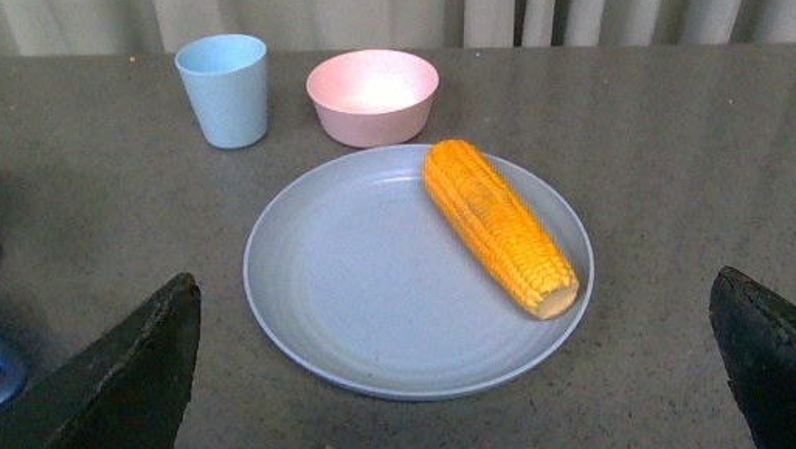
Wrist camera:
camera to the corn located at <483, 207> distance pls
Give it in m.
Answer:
I'd estimate 0.410 m.
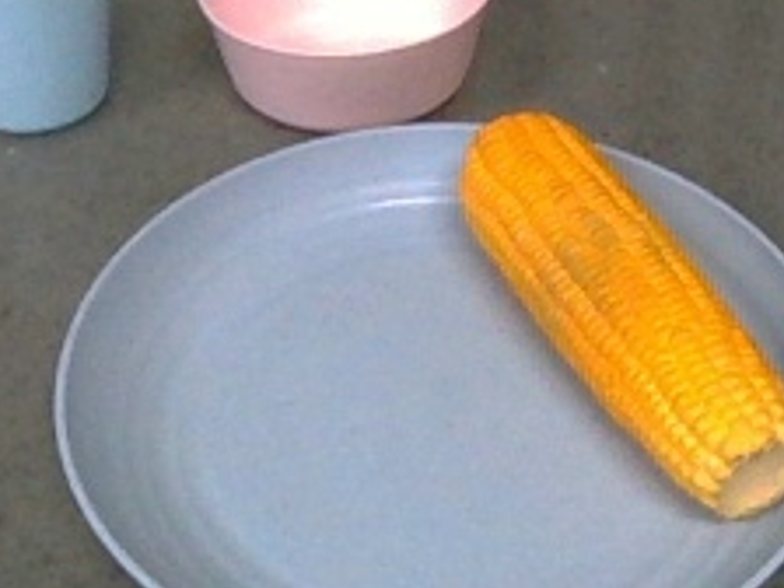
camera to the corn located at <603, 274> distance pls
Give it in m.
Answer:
I'd estimate 0.405 m.
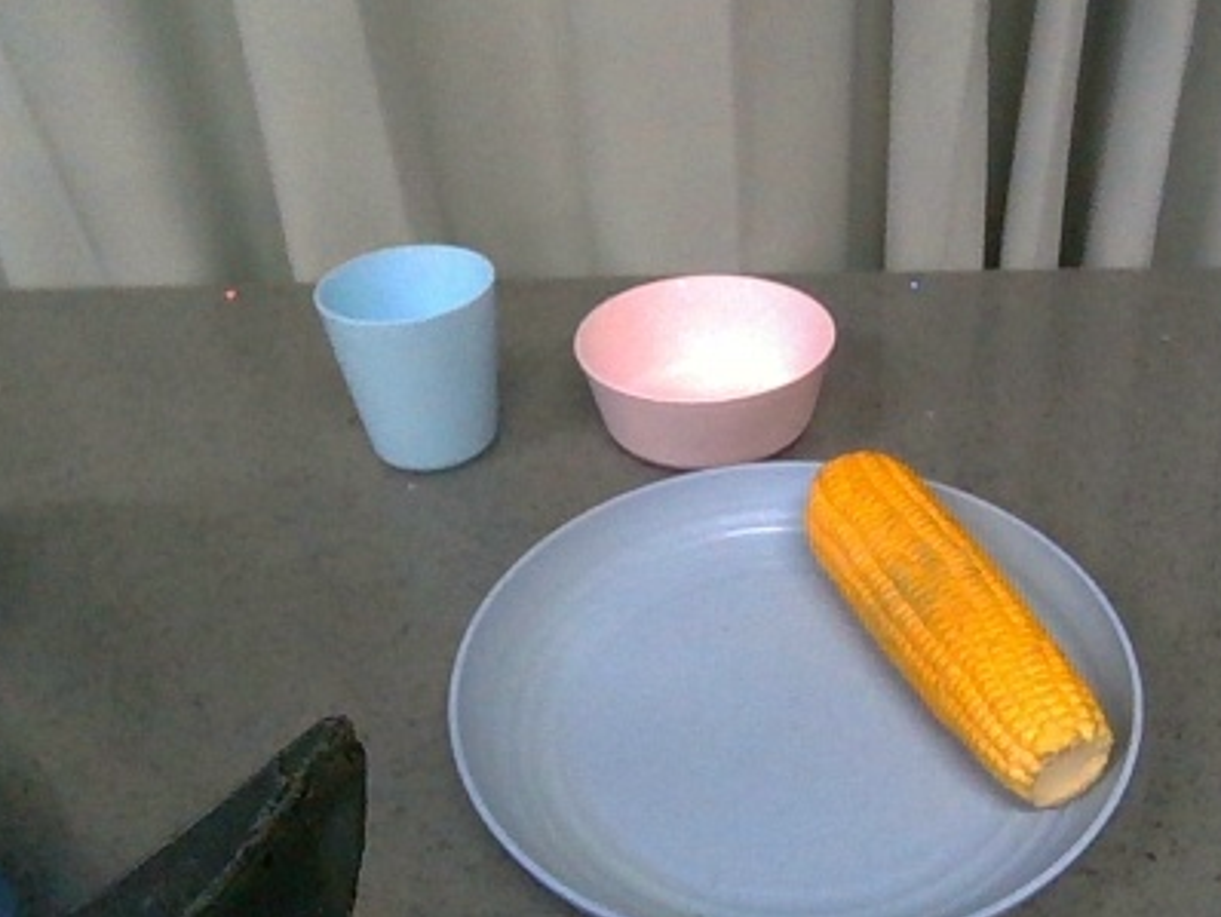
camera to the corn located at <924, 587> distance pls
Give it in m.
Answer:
I'd estimate 0.409 m.
